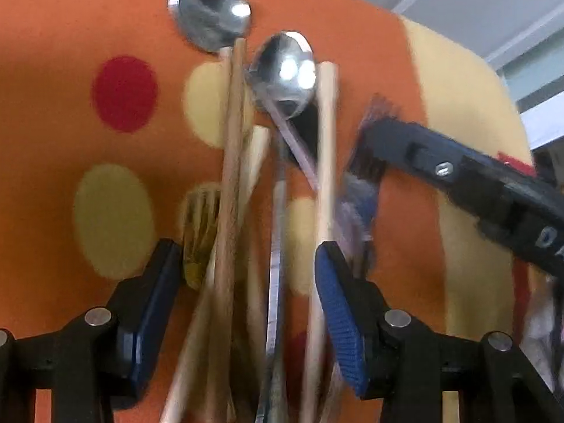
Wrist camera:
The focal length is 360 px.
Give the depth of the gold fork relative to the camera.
about 0.136 meters
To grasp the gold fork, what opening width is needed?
about 0.014 meters
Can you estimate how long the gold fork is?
about 0.042 meters
